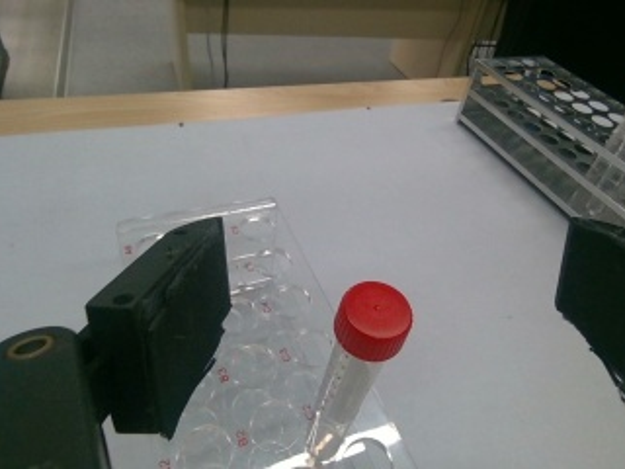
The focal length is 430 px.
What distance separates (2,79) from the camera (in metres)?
1.592

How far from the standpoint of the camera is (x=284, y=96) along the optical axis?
506mm

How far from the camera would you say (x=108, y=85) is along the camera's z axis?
1837mm

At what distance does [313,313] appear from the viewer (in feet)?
0.609

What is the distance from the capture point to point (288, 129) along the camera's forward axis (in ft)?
1.377

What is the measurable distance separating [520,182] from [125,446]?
14.94 inches

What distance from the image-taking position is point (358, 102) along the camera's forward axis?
1.695 feet

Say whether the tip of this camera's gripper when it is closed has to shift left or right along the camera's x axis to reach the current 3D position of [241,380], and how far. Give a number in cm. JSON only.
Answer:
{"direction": "left", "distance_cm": 4.6}

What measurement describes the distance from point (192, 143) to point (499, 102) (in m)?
0.302

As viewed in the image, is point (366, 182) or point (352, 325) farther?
point (366, 182)

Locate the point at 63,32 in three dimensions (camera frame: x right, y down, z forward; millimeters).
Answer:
(-1205, -985, 2161)

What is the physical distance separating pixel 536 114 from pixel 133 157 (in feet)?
1.213

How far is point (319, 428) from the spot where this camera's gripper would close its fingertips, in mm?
76

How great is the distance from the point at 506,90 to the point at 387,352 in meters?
0.386

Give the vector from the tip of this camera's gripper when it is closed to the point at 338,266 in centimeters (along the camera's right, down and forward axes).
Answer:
(-0.1, 2.1, 18.9)

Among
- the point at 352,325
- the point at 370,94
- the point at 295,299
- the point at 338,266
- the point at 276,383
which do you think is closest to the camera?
the point at 352,325

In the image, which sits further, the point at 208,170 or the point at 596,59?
the point at 596,59

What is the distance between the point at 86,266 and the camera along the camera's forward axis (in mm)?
278

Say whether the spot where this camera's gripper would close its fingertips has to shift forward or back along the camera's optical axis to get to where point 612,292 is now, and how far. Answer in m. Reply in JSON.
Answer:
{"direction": "back", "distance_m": 0.034}

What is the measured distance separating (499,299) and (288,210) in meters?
0.171

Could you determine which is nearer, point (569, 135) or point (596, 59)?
point (569, 135)

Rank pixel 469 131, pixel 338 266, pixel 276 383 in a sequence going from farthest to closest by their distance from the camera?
pixel 469 131, pixel 338 266, pixel 276 383

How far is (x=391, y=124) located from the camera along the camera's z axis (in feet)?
1.484

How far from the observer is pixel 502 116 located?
40.6 cm

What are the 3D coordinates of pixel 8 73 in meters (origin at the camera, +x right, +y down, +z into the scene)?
(-1.211, -0.646, 1.801)

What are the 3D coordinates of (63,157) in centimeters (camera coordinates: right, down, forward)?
(-19.6, -6.1, 35.2)

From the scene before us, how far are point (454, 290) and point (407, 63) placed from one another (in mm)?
2140
